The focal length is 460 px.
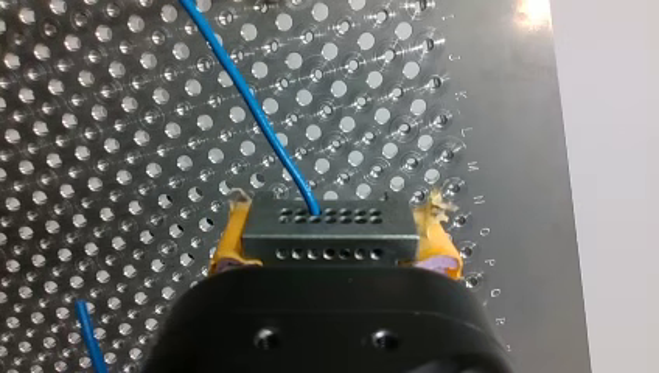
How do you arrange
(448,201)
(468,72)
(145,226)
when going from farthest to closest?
(145,226) > (448,201) > (468,72)

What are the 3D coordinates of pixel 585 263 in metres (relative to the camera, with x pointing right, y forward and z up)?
(0.154, 0.280, -0.042)

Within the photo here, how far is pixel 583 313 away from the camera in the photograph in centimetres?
27.9

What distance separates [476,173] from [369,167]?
0.060m

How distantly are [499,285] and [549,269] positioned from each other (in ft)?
0.096

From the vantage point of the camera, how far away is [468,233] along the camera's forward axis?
27.3 centimetres

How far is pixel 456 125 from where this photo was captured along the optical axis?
10.07 inches

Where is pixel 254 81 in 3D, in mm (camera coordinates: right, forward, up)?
(-41, 261, 62)

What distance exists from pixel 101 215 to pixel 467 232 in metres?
0.226

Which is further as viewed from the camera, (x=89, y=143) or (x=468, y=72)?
(x=89, y=143)

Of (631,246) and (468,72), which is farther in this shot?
(631,246)

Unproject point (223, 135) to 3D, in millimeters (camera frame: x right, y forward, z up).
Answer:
(-61, 272, 33)

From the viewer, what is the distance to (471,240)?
0.899 ft

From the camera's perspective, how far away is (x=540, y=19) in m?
0.236

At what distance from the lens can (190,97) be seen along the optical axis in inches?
10.52

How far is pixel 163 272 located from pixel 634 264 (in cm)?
29.1

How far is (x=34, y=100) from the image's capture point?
0.278 m

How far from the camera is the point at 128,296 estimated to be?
0.311 metres

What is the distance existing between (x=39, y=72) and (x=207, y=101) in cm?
10.1

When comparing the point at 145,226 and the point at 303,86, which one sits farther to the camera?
the point at 145,226

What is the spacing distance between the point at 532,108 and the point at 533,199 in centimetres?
5.2

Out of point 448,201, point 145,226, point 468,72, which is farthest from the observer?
point 145,226

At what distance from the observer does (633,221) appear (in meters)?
0.271
